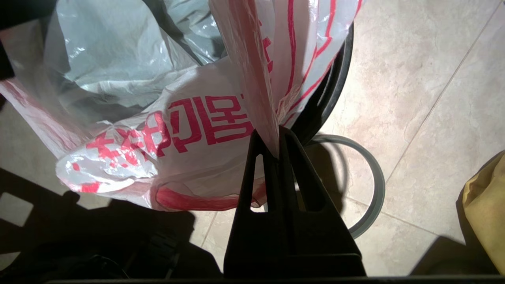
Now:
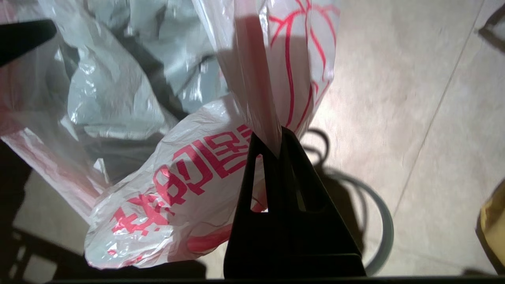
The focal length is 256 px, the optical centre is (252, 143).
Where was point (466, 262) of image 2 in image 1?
[442, 229]
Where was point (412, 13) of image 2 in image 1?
out of view
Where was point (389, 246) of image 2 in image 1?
[376, 212]
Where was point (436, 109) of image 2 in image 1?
[447, 81]
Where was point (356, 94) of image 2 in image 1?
[373, 55]
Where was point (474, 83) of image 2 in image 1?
[490, 59]
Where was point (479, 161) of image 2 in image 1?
[475, 138]
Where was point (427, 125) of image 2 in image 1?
[435, 97]
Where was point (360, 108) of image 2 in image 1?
[374, 71]
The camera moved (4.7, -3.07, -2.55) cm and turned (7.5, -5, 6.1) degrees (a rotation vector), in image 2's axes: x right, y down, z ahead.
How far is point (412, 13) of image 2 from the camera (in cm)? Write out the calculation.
Match in image 1: out of view, so can't triangulate
Estimated depth ≈ 46.0 cm
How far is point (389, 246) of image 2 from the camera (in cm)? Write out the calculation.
Match in image 1: (376, 212)
Lens distortion: small
Without the rotation = (376, 212) rotated by (-7.5, 5, -6.1) degrees = (420, 238)
Parallax in x = 420 - 389 = 31 px
Pixels from centre = 420 - 252 = 168 px
Depth = (focal length × move right - pixels from centre × move ahead) / parallax = (256 × 4.7 - 168 × (-2.55)) / 31 = (1203.2 - (-428.4)) / 31 = 1631.6 / 31 = 52.6 cm
